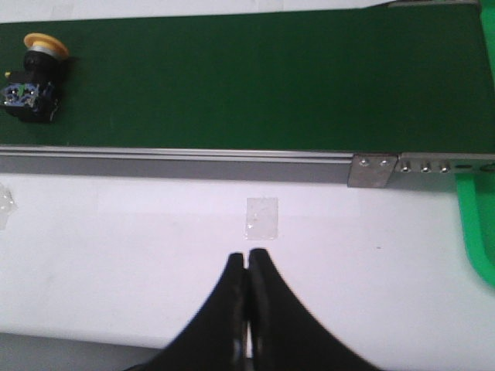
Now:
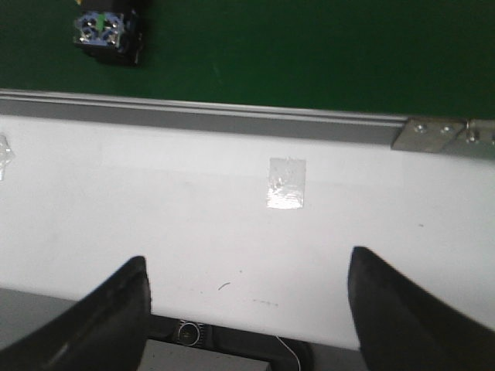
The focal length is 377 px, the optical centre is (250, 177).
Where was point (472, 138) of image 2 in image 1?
[405, 168]
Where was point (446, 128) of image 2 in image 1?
[384, 161]
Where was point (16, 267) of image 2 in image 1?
[12, 309]
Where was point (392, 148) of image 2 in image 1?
[348, 185]
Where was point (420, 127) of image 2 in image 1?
[363, 161]
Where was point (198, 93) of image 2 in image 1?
[184, 141]
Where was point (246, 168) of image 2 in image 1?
[226, 207]
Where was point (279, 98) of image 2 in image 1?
[251, 142]
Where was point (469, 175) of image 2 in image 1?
[413, 205]
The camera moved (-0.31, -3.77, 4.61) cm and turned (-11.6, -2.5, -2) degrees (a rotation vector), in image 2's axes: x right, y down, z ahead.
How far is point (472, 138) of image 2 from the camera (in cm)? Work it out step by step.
Match in image 1: (405, 168)
Lens distortion: small
Without the rotation = (405, 168) rotated by (11.6, 2.5, 2) degrees = (430, 95)
Disparity in y = 95 - 138 = -43 px
Pixels from centre = 95 - 177 = -82 px
Depth = (focal length * move down - pixels from centre * move ahead) / disparity = (377 * (-3.77) - (-82) * 4.61) / (-43) = (-1421.29 - (-378.02)) / (-43) = -1043.27 / (-43) = 24.3 cm
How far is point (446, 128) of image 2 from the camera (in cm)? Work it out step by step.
Match in image 1: (384, 161)
Lens distortion: small
Without the rotation = (384, 161) rotated by (11.6, 2.5, 2) degrees = (409, 87)
Disparity in y = 87 - 128 = -41 px
Pixels from centre = 87 - 177 = -90 px
Depth = (focal length * move down - pixels from centre * move ahead) / disparity = (377 * (-3.77) - (-90) * 4.61) / (-41) = (-1421.29 - (-414.9)) / (-41) = -1006.39 / (-41) = 24.5 cm
